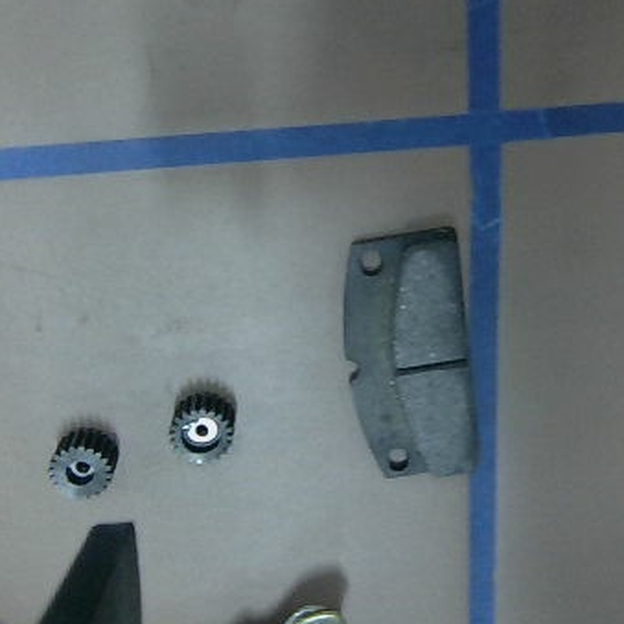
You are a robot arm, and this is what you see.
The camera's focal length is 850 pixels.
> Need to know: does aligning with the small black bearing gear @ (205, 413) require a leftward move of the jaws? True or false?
true
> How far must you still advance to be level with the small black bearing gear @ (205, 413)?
~123 millimeters
